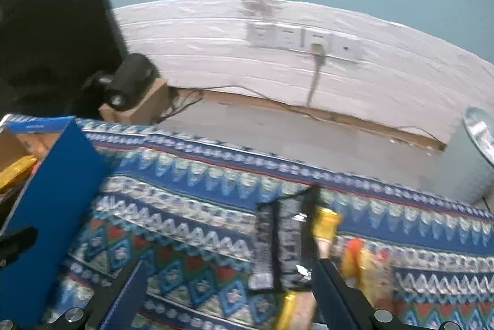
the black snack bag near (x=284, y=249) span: 9.5 centimetres.
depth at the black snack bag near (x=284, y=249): 24.0 centimetres.
